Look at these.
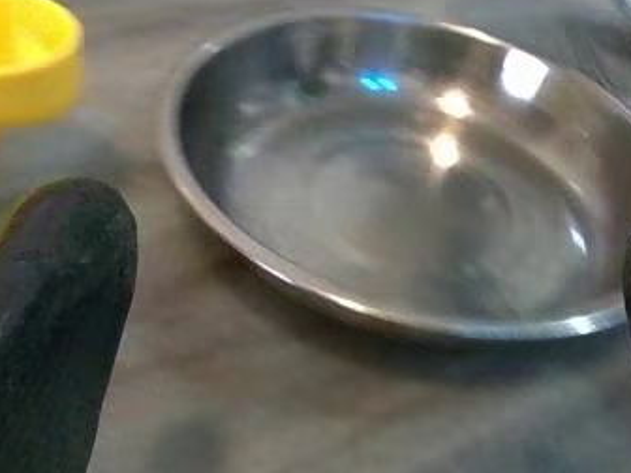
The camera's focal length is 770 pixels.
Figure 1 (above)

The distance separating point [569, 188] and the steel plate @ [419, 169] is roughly 5 cm.
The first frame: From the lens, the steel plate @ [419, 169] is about 26 cm away.
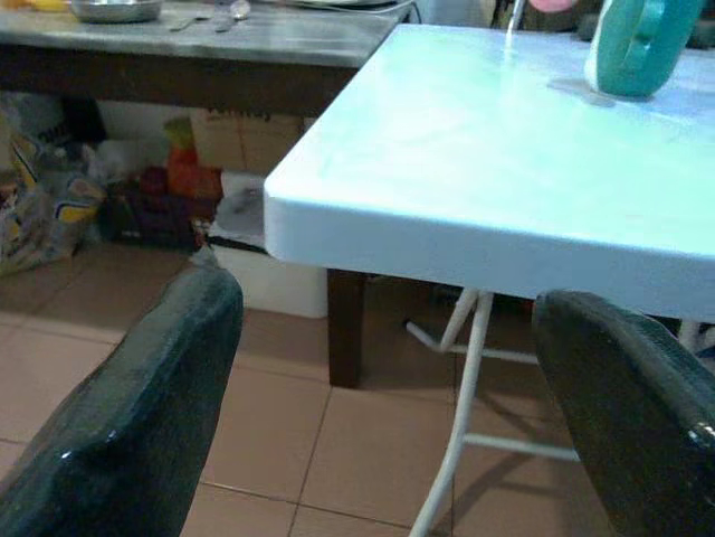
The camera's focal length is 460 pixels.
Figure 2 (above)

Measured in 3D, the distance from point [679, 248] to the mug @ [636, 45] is 28 cm.
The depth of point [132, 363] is 6 cm.
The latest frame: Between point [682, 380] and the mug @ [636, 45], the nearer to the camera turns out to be point [682, 380].
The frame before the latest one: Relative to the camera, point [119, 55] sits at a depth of 30 cm.
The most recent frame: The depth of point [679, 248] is 22 cm.
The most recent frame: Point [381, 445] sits 93 cm from the camera.
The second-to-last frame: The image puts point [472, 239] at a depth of 24 cm.
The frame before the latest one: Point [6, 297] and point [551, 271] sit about 19 cm from each other.
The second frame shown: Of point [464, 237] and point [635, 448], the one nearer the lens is point [635, 448].
